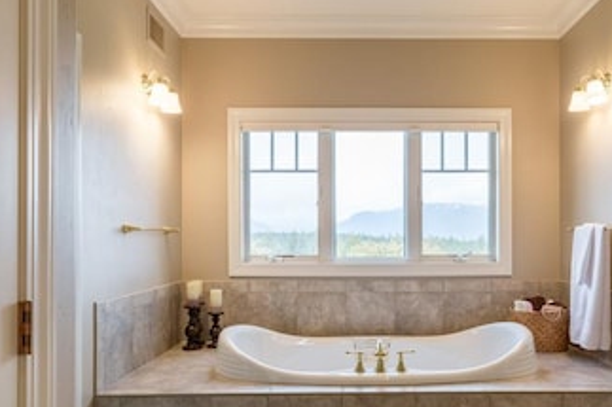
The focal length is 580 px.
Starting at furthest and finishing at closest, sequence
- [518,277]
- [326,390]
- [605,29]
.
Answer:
[518,277]
[605,29]
[326,390]

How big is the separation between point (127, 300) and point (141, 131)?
0.91 meters

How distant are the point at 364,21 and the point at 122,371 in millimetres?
2495

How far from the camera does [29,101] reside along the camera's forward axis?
1.10m

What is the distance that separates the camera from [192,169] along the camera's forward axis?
13.1ft

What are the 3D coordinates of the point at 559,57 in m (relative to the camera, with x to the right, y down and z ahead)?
(1.69, -0.97, 3.72)

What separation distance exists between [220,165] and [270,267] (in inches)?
29.6

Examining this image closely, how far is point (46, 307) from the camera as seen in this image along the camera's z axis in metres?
1.12

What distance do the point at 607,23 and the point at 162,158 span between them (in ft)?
8.69

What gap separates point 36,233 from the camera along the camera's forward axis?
111cm

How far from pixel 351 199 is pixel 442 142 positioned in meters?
0.73

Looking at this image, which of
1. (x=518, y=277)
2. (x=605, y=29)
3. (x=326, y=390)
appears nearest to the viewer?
(x=326, y=390)

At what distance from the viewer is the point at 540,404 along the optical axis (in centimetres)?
246

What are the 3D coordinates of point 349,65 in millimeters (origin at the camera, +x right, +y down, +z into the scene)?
(308, -906, 3891)

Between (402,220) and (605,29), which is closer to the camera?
(605,29)

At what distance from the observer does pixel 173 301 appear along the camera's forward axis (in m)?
3.74

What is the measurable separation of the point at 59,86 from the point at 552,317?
3.01 metres

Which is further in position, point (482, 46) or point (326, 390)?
point (482, 46)

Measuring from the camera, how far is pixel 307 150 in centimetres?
398

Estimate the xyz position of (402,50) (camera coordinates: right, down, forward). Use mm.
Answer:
(656, -1009, 3853)

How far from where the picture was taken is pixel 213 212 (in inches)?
157

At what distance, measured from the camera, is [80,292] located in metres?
2.57

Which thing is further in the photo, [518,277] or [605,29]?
[518,277]
